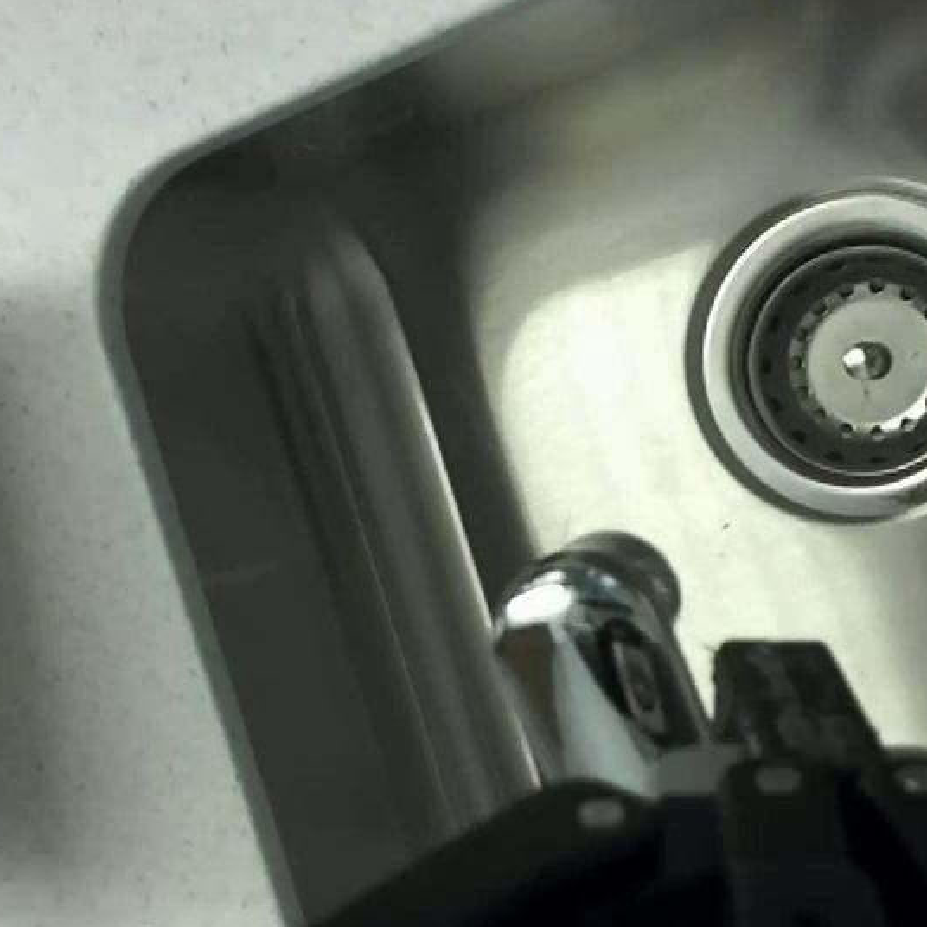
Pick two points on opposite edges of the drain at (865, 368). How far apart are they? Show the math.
Real span ≈ 11.7 cm
Endpoints: (865, 189), (865, 517)
Span in pixels = 517 - 189 = 328 px
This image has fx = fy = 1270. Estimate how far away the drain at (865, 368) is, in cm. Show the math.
Depth = focal length · real span / span in pixels = 1270 · 11.7 / 328 = 45.3 cm
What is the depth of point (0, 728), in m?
0.41
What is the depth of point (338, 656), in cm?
46.5
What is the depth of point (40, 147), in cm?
37.2
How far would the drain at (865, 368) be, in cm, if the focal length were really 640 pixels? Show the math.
Depth = focal length · real span / span in pixels = 640 · 11.7 / 328 = 22.8 cm
